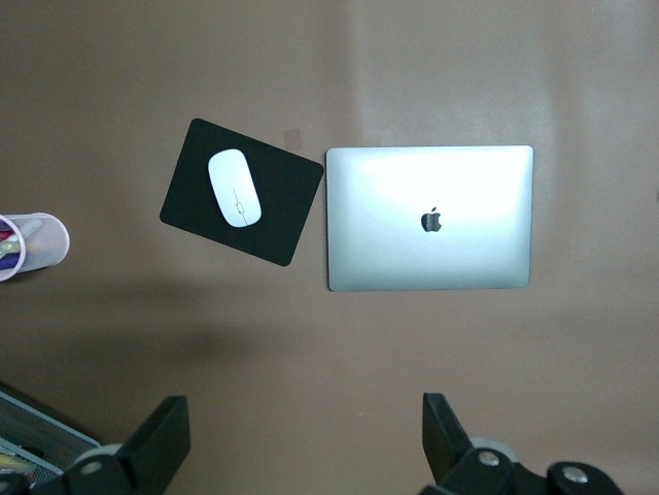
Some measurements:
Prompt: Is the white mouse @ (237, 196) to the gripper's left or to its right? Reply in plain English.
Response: To reach the white mouse @ (237, 196), the hand has to go left.

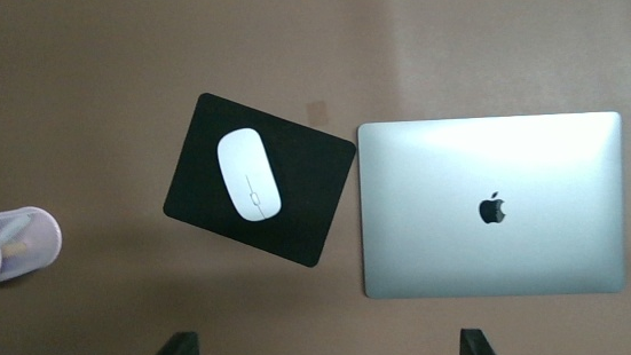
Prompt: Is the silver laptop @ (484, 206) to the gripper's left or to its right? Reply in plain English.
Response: To reach the silver laptop @ (484, 206), the hand has to go right.

